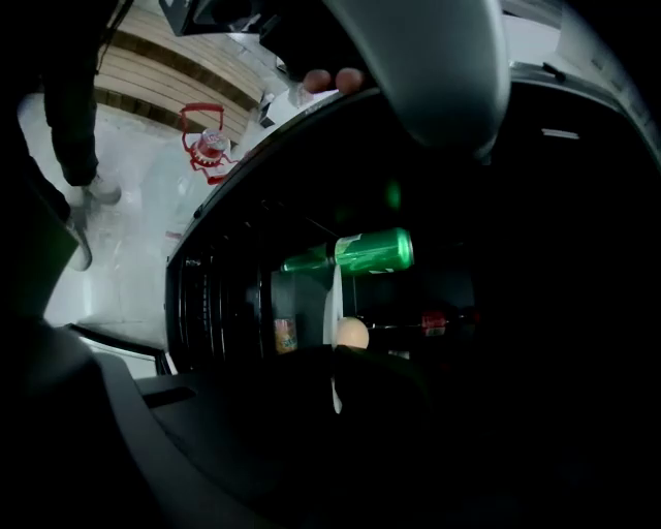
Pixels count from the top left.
farther object (the green can at column 374, row 252 | the spot at pixel column 464, row 317):
spot at pixel column 464, row 317
distance from camera to the spot at pixel column 451, row 289 (millimetres):
290
the spot at pixel column 450, row 286 depth value (millimetres):
292
the spot at pixel column 342, row 253-the spot at pixel column 404, row 248 closer to camera:
spot at pixel column 404, row 248
farther of the spot at pixel column 345, row 268 and the spot at pixel column 398, row 235:
spot at pixel column 345, row 268
the green can at column 374, row 252 / the spot at pixel column 451, row 289 distance (millimetres):
223
Euclidean the spot at pixel column 342, row 253–the spot at pixel column 464, row 317 (millimetres):
291
